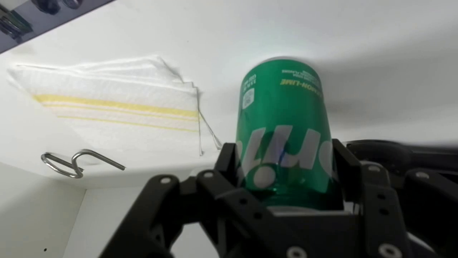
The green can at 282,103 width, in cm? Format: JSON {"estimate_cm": 5.4}
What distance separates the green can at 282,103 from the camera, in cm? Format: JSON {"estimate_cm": 14.8}
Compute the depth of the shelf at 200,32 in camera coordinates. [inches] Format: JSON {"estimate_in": 6.3}
